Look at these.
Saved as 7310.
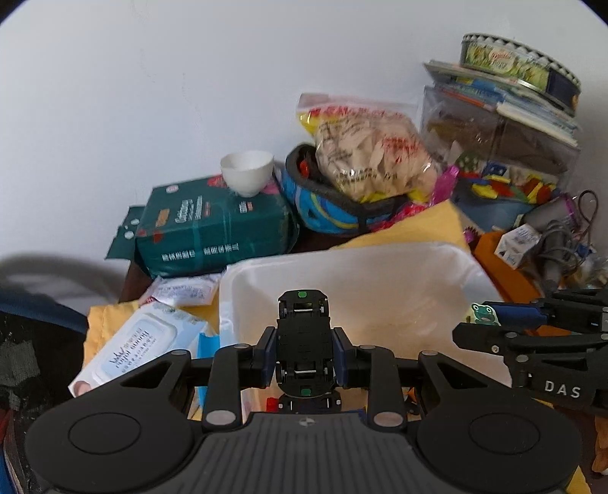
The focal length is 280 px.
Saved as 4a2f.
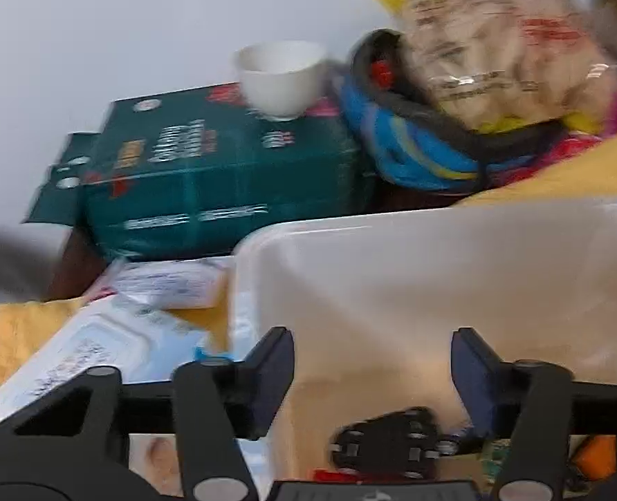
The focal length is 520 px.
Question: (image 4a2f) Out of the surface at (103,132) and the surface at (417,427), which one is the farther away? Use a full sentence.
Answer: Comparing the surface at (417,427) and the surface at (103,132), the more distant object is the surface at (103,132).

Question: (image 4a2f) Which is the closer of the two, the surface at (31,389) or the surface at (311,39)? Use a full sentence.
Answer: Between the surface at (31,389) and the surface at (311,39), the one more in the foreground is the surface at (31,389).

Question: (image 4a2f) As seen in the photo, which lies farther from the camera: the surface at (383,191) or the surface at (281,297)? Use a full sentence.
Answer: Of the two, the surface at (383,191) and the surface at (281,297), the farther is the surface at (383,191).

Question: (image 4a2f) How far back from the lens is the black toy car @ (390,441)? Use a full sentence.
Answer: Seen from the camera, the black toy car @ (390,441) lies at a depth of 289mm.

